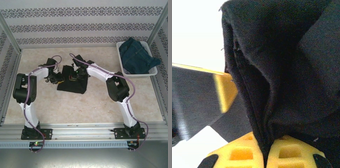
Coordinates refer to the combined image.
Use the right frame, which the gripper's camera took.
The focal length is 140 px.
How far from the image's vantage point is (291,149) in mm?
69

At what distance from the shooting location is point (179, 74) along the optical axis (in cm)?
9.9

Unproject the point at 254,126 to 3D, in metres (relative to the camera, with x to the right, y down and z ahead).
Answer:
(-0.001, 0.021, 0.072)

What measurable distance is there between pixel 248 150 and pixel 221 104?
5.8 centimetres

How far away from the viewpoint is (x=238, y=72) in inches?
2.73

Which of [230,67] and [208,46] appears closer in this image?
[230,67]

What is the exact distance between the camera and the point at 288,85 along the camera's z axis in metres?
0.091

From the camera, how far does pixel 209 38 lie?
0.610 feet

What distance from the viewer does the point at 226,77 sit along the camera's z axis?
0.123m

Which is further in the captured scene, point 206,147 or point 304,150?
point 206,147

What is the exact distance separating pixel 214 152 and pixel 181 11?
0.218 m

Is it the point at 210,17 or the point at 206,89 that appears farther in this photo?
the point at 210,17

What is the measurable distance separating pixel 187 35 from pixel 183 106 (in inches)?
5.79

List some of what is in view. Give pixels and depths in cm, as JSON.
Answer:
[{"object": "black skirt", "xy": [308, 69], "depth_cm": 8.9}]

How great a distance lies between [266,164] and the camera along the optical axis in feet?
0.210

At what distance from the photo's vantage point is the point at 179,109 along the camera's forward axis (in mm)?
105

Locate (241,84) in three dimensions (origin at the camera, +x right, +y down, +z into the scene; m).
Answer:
(-0.007, 0.000, 0.069)

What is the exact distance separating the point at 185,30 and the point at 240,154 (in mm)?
208
